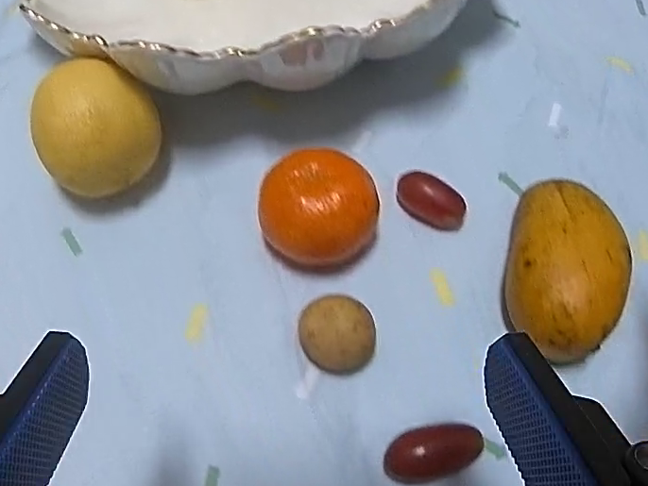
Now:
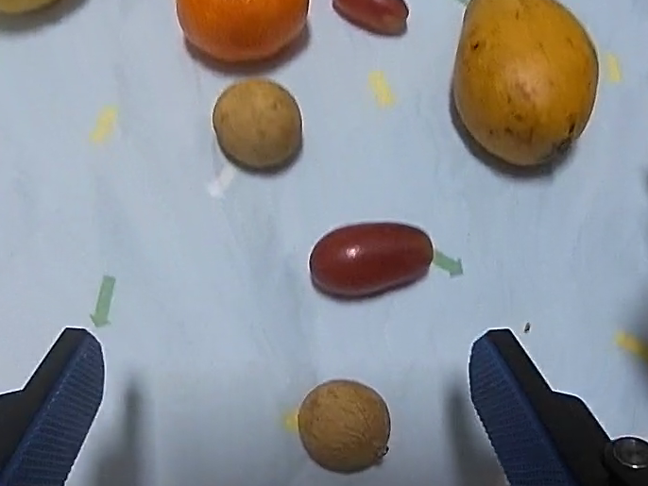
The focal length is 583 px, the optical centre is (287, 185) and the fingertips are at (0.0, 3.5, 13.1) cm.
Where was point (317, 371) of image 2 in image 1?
out of view
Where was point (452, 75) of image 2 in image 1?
[504, 274]
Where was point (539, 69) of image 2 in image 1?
[581, 288]
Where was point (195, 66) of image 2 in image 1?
[274, 265]
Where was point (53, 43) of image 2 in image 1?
[137, 230]
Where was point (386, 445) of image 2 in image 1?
out of view
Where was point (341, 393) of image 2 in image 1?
out of view
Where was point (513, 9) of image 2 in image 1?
[561, 220]
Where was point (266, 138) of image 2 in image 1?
[347, 354]
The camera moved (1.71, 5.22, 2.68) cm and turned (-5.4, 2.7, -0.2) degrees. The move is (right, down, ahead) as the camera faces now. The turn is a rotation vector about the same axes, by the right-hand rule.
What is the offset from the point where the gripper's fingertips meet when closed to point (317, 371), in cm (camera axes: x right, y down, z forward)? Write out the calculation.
In image 1: out of view, so can't triangulate
Depth by eye ≈ 14.8 cm
Right of the camera ≈ 0.8 cm
Down from the camera ≈ 4.9 cm
Offset = (right, down, depth) − fingertips = (0.8, 4.9, 14.8) − (0.0, 3.5, 13.1) = (0.8, 1.4, 1.7) cm
If I closed now, would that point be between the fingertips? no
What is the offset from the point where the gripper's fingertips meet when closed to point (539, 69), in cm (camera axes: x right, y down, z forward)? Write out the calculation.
In image 1: (581, 288)
Lens distortion: too large to triangulate
Depth by eye ≈ 15.7 cm
Right of the camera ≈ 7.4 cm
Down from the camera ≈ -3.4 cm
Offset = (right, down, depth) − fingertips = (7.4, -3.4, 15.7) − (0.0, 3.5, 13.1) = (7.4, -6.9, 2.6) cm
If I closed now, would that point be between the fingertips? no
